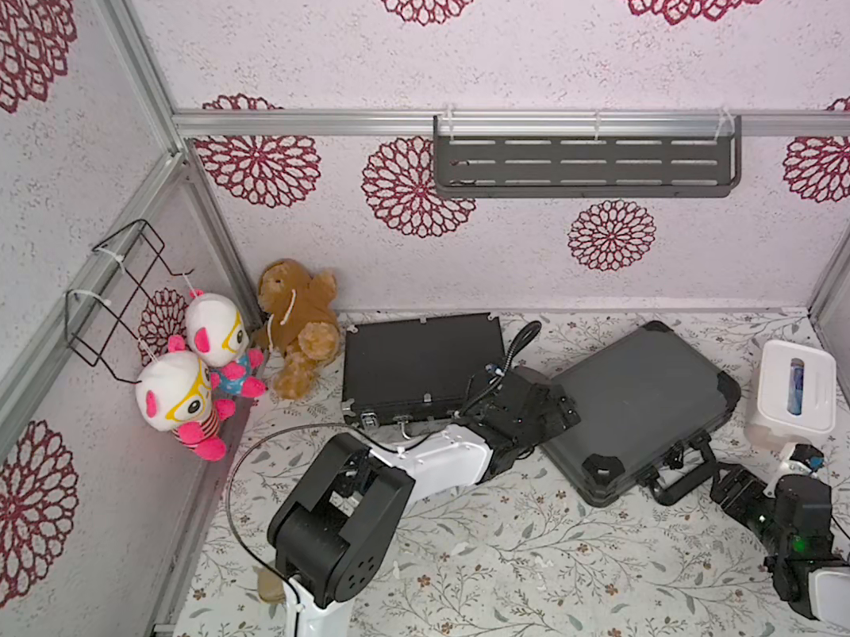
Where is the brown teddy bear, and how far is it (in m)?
(301, 330), 1.004 m
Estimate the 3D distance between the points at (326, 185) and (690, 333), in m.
0.759
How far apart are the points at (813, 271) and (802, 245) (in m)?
0.079
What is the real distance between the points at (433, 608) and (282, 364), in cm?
53.0
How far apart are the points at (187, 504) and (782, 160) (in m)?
1.186
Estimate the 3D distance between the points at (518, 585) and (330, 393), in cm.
50.5
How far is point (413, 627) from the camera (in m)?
0.843
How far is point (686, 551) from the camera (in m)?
0.915
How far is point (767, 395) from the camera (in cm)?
101.0
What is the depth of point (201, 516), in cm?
97.0
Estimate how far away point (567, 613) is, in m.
0.854
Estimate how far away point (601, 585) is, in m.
0.883
